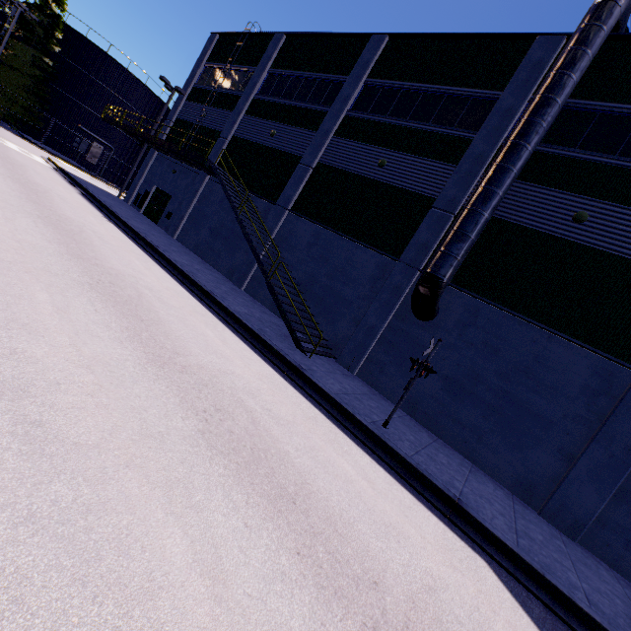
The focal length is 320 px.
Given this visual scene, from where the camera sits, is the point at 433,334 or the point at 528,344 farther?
the point at 433,334

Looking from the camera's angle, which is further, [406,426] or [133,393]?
[406,426]

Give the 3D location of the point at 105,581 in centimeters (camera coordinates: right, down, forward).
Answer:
(-154, 195, 231)

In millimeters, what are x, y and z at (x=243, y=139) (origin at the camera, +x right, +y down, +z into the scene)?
(-4644, -11278, 20219)

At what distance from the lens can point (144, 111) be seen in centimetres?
3897

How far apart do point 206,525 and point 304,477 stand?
197 centimetres

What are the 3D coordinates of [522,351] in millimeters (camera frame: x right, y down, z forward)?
(6777, 1181, 10352)

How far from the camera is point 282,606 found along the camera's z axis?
9.39ft

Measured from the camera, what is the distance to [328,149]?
647 inches

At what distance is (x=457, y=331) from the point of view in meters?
11.4

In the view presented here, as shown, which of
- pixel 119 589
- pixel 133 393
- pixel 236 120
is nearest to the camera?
pixel 119 589

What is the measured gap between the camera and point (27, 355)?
3.98 meters

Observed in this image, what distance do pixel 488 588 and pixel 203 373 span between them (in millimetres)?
5955

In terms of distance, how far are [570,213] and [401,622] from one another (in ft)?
40.5

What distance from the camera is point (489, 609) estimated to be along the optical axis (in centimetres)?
445

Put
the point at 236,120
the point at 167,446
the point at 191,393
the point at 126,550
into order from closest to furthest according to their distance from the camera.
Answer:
1. the point at 126,550
2. the point at 167,446
3. the point at 191,393
4. the point at 236,120

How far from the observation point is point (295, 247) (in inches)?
634

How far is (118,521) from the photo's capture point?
2.75 meters

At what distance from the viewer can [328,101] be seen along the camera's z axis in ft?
56.9

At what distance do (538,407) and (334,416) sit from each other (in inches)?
265

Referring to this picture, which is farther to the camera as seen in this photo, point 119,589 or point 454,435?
point 454,435

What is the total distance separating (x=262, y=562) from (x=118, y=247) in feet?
39.4

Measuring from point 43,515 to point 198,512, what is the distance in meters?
1.31
